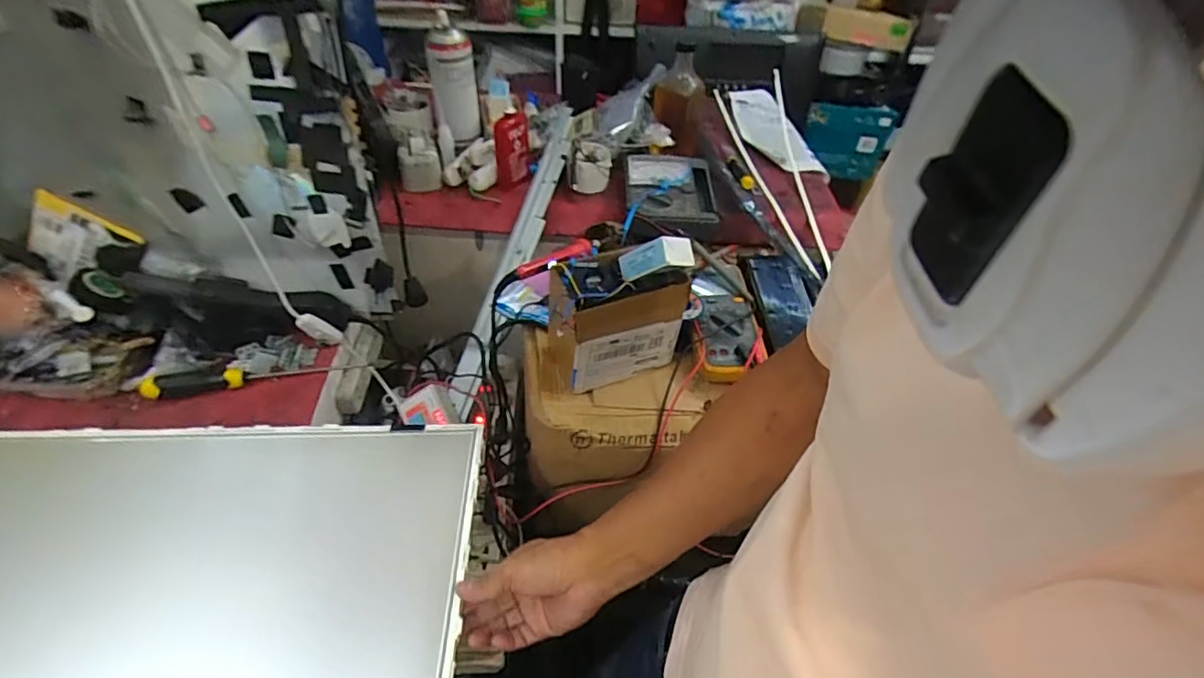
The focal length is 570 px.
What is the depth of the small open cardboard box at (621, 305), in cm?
63.4
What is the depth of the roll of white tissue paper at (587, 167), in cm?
83.7
